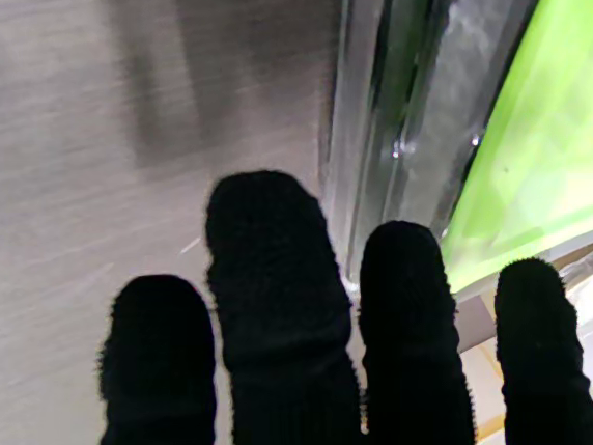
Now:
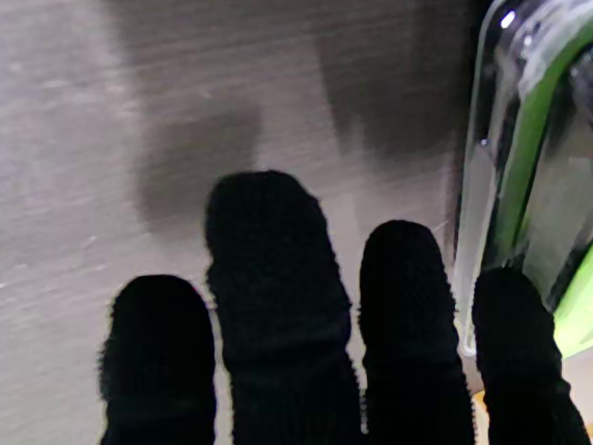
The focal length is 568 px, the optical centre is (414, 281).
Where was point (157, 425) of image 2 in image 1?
on the gripper
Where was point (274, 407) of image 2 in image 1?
on the gripper
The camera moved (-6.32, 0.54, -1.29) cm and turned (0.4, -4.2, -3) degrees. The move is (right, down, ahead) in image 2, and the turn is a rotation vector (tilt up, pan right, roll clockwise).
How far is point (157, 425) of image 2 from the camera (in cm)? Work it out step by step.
Match in image 1: it moves with the camera, so can't triangulate
Estimated depth ≈ 9.9 cm
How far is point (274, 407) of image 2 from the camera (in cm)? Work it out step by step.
Match in image 1: it moves with the camera, so can't triangulate
Estimated depth ≈ 9.4 cm
